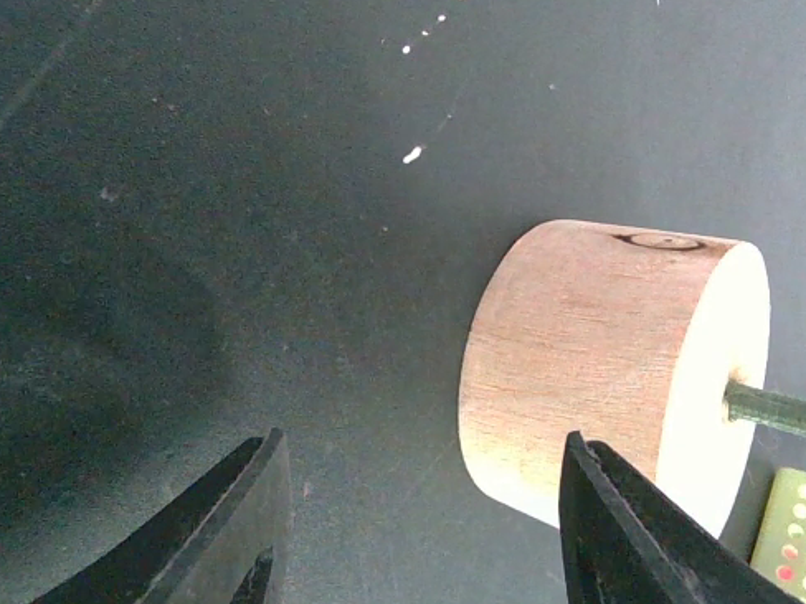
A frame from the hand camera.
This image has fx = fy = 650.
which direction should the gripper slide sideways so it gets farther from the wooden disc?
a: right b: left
b
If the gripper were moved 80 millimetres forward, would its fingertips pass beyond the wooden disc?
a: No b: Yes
b
